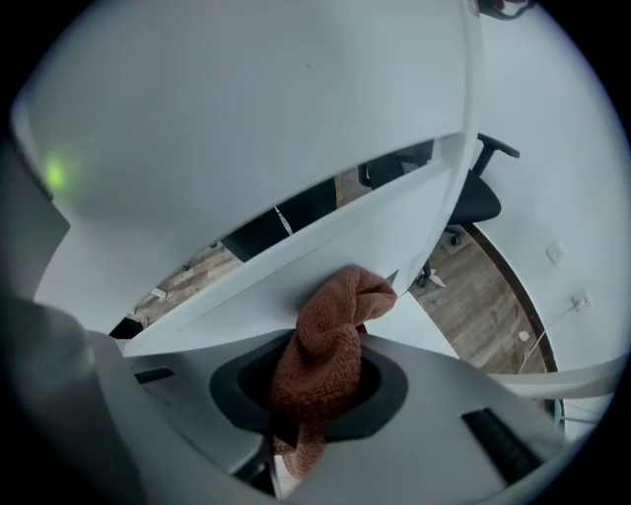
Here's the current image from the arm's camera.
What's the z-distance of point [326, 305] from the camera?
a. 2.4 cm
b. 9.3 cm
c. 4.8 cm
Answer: b
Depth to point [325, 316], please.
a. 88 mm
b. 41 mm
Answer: a
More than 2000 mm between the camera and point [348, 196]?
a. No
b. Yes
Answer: a
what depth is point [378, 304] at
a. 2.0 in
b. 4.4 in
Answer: b
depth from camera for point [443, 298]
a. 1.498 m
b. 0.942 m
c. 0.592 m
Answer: c
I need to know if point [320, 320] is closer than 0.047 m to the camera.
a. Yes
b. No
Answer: b
